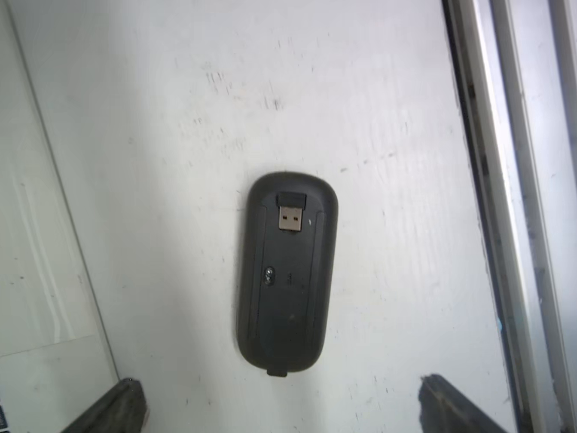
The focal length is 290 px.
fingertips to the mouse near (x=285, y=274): 2.8 in
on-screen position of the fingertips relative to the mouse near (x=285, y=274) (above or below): below
